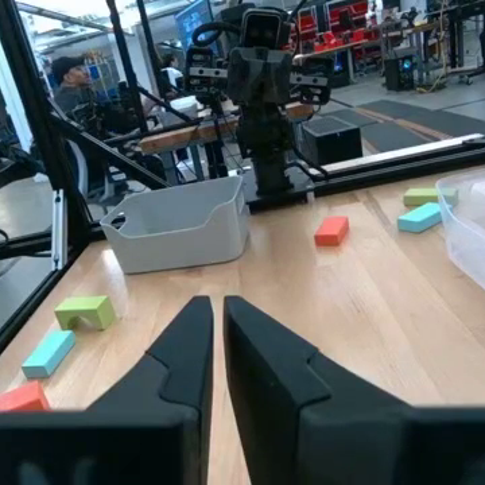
With sorted(objs, key=lambda o: o.x), would the light blue block at (41, 364) appear before or after a detection at the image's centre column?
Before
If the image were rotated by four quarter turns, would the yellow-green block at (89, 309) sit on the left or right?
Left
In photo terms, if a rope tied to the yellow-green block at (89, 309) is pulled rightwards, does the yellow-green block at (89, 309) move away from the centre or toward the centre?
Toward the centre
